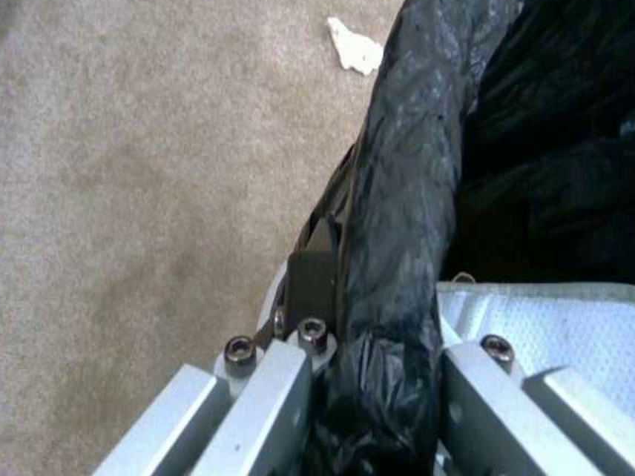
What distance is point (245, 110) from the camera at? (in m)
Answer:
Around 0.545m.
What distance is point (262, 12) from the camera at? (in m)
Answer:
Around 0.613m.
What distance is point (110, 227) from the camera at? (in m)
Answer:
Around 0.430m.
